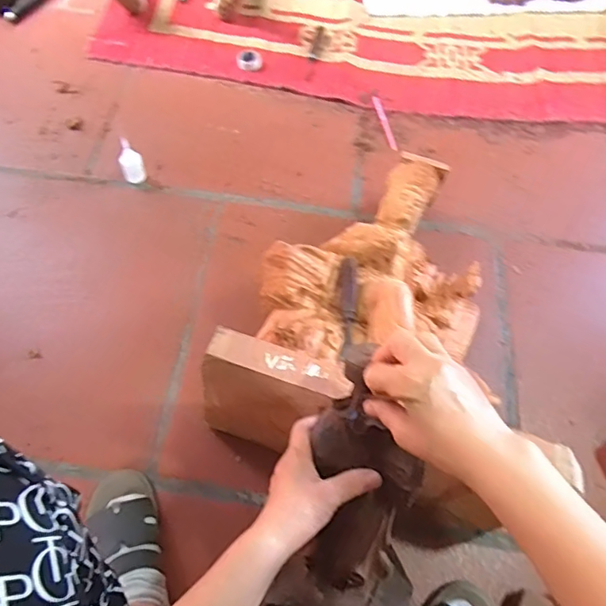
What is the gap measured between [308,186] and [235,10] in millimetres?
532

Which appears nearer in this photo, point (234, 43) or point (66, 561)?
point (66, 561)

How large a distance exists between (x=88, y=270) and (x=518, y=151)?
0.857 meters

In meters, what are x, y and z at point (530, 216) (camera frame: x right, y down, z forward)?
(0.420, -0.162, 0.977)

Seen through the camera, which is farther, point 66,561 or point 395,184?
point 395,184

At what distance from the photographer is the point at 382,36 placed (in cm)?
120.2

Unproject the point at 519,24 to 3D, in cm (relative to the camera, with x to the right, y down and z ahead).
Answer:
(51.7, -67.2, 125.8)

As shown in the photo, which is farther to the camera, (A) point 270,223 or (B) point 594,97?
(B) point 594,97

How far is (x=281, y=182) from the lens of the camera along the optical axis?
98.4 cm

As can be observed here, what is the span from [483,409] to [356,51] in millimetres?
1030

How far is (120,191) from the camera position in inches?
37.12

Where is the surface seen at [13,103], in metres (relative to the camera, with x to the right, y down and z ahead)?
(-0.625, -0.430, 1.042)

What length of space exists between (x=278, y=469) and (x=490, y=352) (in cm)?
48.0

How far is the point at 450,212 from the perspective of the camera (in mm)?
967

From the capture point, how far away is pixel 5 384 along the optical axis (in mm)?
851

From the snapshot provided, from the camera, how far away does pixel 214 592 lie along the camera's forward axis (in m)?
0.398

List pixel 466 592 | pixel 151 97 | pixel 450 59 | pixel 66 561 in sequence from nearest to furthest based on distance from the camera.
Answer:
pixel 66 561 < pixel 466 592 < pixel 151 97 < pixel 450 59

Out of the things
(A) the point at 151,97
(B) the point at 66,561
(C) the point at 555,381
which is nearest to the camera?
(B) the point at 66,561

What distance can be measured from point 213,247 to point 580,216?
2.245 ft

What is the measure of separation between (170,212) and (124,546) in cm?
56.4

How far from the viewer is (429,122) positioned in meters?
1.065

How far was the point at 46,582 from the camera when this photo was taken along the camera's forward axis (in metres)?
0.324

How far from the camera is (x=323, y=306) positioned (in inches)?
27.33
